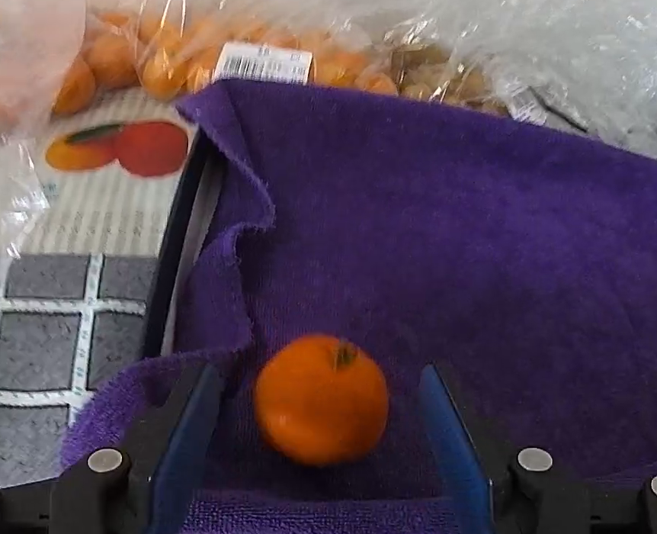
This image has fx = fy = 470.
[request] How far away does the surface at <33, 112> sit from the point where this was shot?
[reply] 175 mm
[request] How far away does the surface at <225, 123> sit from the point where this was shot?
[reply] 205 mm
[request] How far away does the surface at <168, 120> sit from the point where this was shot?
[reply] 258 mm
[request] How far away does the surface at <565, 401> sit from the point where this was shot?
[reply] 179 mm
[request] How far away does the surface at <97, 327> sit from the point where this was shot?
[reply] 163 mm
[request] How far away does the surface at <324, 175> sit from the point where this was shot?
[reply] 235 mm
